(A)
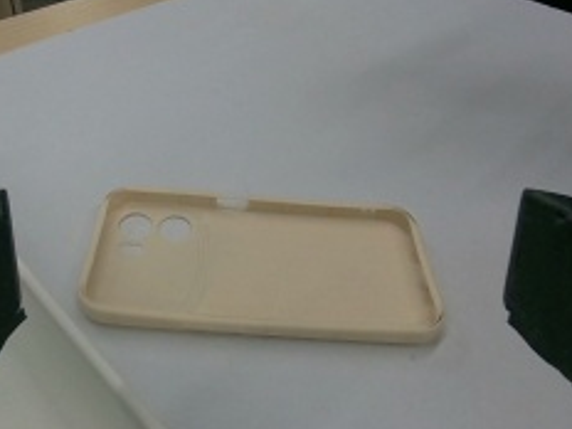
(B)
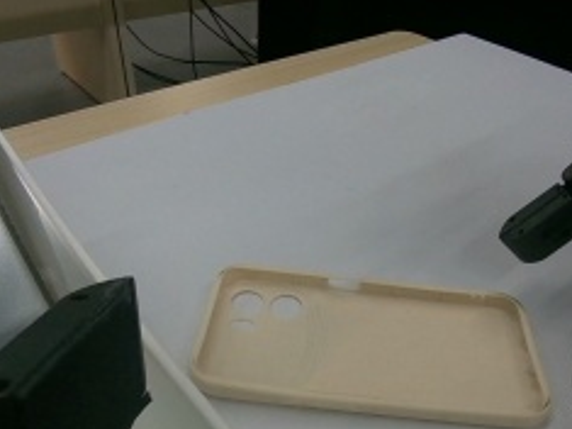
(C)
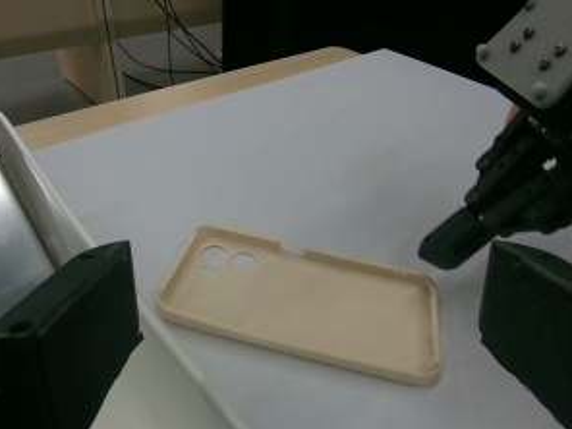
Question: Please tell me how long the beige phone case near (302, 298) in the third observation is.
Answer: I make the beige phone case near (302, 298) in the third observation about 17.0 centimeters.

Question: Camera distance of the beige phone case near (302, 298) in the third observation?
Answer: 26.6 centimeters, roughly.

